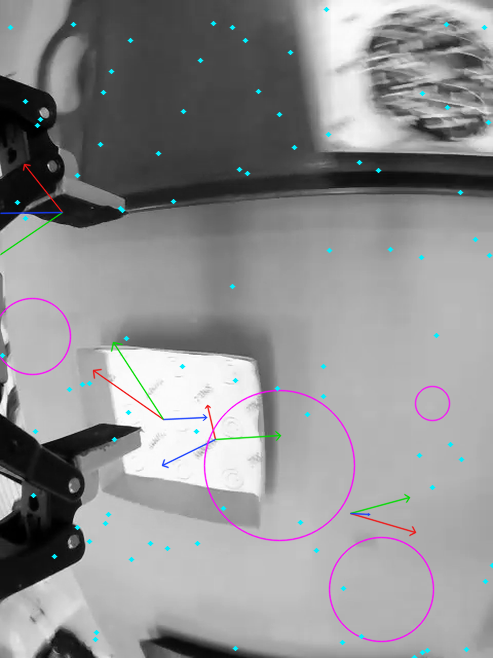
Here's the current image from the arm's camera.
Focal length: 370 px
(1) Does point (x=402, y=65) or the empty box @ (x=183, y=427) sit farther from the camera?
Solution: empty box @ (x=183, y=427)
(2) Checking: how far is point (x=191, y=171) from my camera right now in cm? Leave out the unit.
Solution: 24
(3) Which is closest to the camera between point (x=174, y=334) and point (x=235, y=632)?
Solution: point (x=174, y=334)
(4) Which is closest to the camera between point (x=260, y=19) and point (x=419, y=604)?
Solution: point (x=260, y=19)
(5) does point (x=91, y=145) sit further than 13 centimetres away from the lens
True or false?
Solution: true
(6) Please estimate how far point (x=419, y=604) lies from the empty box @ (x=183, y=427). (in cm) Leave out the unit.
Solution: 28
